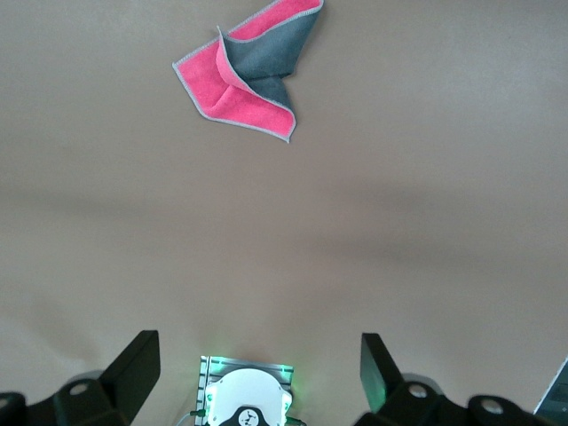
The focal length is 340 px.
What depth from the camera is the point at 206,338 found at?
700 millimetres

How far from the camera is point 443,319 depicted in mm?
692

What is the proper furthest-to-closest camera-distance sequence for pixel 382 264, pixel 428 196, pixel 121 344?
pixel 121 344
pixel 382 264
pixel 428 196

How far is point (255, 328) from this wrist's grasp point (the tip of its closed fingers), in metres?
0.559

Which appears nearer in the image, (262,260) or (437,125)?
(437,125)

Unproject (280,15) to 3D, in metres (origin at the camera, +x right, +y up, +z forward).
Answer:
(-0.008, 0.290, 0.496)

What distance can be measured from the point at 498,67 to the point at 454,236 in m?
0.287

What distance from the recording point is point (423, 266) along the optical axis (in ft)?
2.128

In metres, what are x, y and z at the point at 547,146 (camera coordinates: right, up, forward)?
(0.438, 0.114, 0.571)

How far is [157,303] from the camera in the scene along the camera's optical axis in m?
0.669

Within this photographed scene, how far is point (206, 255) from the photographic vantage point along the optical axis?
24.92 inches

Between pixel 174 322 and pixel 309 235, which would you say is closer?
pixel 309 235

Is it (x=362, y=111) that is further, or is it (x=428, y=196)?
(x=428, y=196)

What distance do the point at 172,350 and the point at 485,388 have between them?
27.27 inches

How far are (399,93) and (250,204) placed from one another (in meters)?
0.303

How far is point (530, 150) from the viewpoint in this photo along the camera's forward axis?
574mm

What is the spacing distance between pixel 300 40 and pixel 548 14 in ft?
1.219

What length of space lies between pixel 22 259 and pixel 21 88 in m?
0.308

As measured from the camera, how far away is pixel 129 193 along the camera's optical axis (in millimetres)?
589

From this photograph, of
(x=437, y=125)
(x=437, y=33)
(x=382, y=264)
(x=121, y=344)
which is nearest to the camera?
(x=437, y=33)

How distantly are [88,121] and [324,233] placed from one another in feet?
1.424

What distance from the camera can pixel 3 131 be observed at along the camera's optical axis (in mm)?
549

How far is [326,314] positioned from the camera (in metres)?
0.684

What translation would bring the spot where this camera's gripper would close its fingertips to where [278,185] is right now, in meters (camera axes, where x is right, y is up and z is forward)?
(-0.003, 0.108, 0.425)

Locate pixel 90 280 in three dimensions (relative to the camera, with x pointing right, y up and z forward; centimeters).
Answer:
(-37.2, -12.7, 64.9)

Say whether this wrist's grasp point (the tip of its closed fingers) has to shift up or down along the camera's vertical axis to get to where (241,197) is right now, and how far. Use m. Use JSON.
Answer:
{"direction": "up", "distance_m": 0.089}

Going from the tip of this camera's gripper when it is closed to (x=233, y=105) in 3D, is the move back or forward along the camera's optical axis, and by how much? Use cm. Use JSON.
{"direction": "forward", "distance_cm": 36.6}
